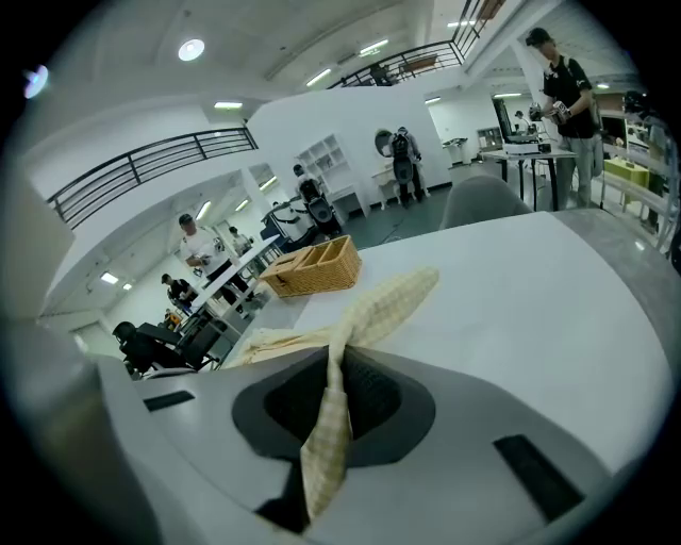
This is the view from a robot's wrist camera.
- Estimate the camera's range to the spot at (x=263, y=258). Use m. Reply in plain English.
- The picture puts the spot at (x=263, y=258) at a depth of 3.736m.
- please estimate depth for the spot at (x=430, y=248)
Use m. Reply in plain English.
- The spot at (x=430, y=248) sits 0.384m from the camera.
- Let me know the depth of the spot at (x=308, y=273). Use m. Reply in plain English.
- The spot at (x=308, y=273) sits 0.419m from the camera.
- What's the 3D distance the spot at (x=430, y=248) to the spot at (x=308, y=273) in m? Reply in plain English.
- The actual distance between the spot at (x=430, y=248) and the spot at (x=308, y=273) is close to 0.328m.
